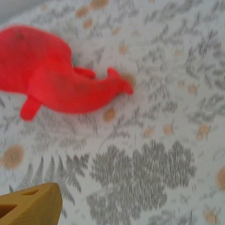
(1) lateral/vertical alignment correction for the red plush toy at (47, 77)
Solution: left by 130 mm; up by 5 mm
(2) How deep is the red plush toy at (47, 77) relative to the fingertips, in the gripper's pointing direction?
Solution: 197 mm
